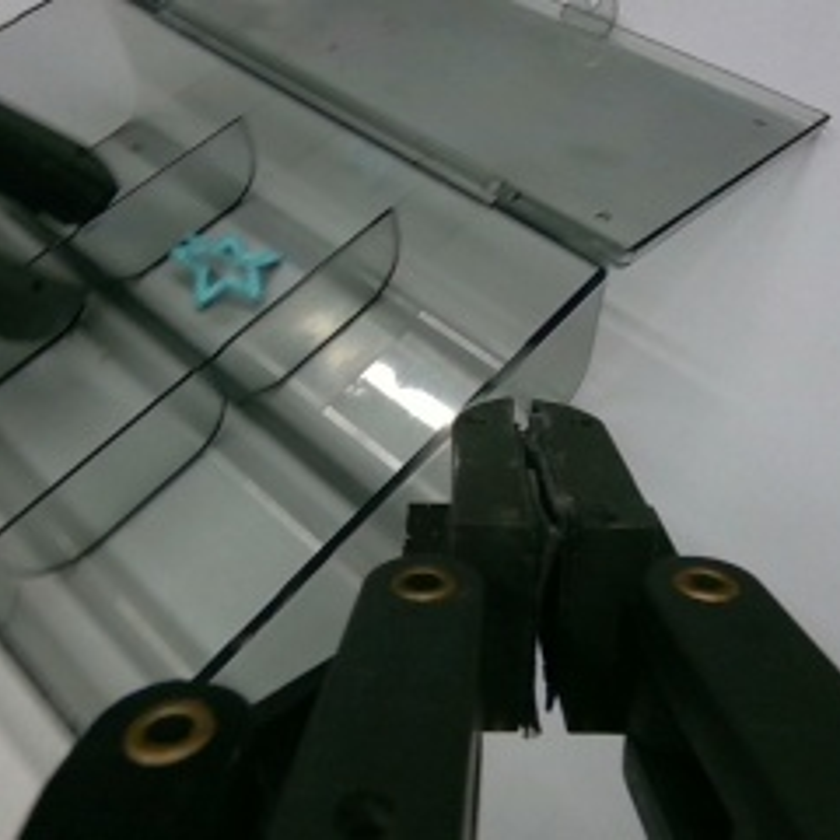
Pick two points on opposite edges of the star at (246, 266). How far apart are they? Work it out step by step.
Actual span ≈ 2.4 cm
Edges: (192, 273), (279, 263)
Span in the image = √((279 − 192)² + (273 − 263)²) = 88 px
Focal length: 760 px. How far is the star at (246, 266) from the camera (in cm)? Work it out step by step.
Depth = focal length × actual span ÷ span in the image = 760 × 2.4 ÷ 88 = 20.7 cm
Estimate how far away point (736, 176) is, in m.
0.225
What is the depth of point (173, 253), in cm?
21.6
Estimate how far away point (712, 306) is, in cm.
20.3
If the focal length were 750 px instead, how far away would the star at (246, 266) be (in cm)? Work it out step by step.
Depth = focal length × actual span ÷ span in the image = 750 × 2.4 ÷ 88 = 20.5 cm
